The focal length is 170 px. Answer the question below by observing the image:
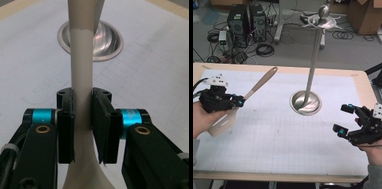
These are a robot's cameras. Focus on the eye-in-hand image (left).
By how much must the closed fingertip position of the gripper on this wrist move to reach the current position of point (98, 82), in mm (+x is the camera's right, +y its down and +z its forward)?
(16, -30, 212)

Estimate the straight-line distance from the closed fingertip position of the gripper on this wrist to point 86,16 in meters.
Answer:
0.055

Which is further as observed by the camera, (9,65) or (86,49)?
(9,65)

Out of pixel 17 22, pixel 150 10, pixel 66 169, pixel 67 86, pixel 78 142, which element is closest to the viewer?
pixel 78 142

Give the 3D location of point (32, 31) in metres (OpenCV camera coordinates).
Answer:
(-0.138, -0.141, 0.366)

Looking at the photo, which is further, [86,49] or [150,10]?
[150,10]

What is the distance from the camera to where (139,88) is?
0.339m

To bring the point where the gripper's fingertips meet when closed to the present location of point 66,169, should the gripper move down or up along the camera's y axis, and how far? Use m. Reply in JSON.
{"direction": "down", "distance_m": 0.096}

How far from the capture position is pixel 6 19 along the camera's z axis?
1.221 ft

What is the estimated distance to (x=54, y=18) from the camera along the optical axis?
16.05 inches

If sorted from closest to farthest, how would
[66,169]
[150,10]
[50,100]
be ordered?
1. [66,169]
2. [50,100]
3. [150,10]

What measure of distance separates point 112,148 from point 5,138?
0.214m

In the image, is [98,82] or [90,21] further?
[98,82]

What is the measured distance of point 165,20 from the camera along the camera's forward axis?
19.49 inches

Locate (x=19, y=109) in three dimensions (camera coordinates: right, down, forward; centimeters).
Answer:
(-12.1, 2.4, 26.1)

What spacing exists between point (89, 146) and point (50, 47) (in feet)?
0.983

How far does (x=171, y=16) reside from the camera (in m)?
0.512

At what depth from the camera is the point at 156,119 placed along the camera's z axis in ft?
1.014

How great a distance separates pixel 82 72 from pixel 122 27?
1.251ft

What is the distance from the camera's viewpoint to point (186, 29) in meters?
0.487

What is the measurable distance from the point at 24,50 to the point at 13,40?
40 millimetres

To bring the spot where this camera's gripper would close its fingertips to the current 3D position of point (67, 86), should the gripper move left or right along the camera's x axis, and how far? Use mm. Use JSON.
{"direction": "left", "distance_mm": 40}

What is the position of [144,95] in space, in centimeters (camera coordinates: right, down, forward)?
(8.9, 0.2, 33.2)

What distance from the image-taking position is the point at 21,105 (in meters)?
0.266

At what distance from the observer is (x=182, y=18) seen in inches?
20.29

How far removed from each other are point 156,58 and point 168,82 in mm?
66
